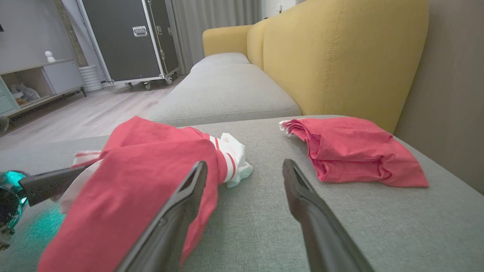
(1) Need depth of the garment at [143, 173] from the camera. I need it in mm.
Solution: 163 millimetres
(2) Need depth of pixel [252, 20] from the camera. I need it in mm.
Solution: 3141 millimetres
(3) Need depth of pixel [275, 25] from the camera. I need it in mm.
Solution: 1082 millimetres
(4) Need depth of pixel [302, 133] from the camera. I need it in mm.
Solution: 282 millimetres
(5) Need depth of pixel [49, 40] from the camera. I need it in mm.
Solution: 2340 millimetres
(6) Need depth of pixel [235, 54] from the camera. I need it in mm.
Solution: 2262 millimetres
